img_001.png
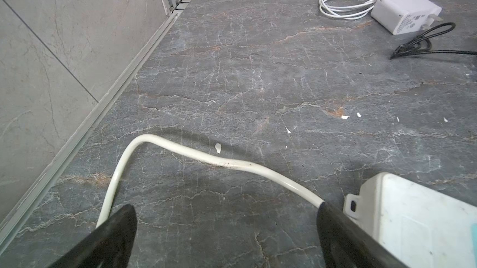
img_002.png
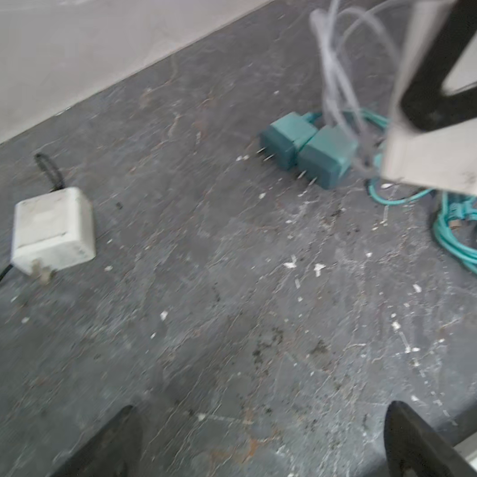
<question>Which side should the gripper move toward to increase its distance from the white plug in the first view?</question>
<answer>left</answer>
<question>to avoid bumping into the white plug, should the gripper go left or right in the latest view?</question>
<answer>right</answer>
